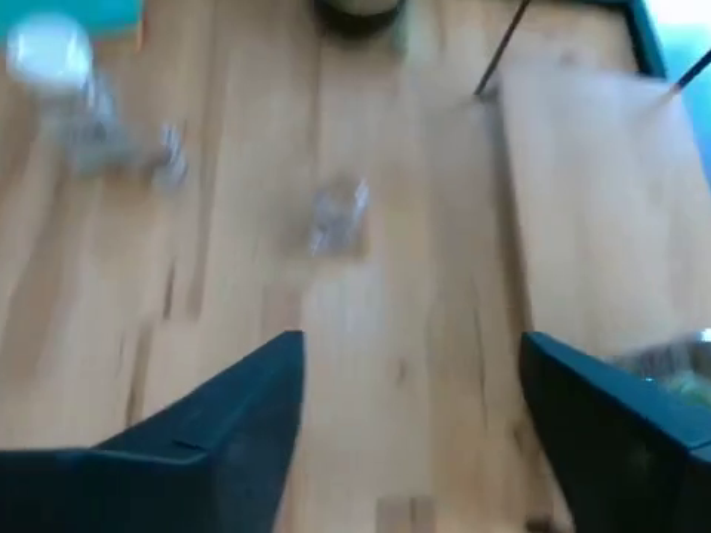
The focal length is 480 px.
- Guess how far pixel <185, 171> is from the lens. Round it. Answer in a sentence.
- Pixel <185, 171> sits 41 cm from the camera.
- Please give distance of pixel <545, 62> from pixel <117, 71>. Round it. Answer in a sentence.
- The actual distance between pixel <545, 62> and pixel <117, 71> is close to 43 cm.
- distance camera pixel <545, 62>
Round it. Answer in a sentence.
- Judging by eye, pixel <545, 62> is 51 cm from the camera.
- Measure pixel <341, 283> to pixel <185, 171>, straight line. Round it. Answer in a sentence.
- The Euclidean distance from pixel <341, 283> to pixel <185, 171> measures 16 cm.
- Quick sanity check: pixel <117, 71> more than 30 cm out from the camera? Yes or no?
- yes
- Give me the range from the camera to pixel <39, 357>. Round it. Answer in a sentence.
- The camera sees pixel <39, 357> at a depth of 34 cm.
